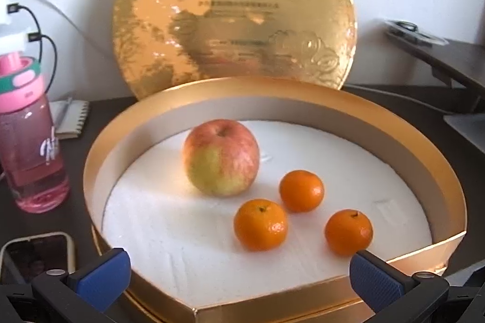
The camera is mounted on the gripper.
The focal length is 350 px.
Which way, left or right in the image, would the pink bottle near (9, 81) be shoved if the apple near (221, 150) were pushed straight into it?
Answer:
left
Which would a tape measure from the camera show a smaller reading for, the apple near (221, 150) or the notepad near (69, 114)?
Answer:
the apple
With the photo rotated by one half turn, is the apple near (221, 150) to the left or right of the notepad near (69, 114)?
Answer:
left
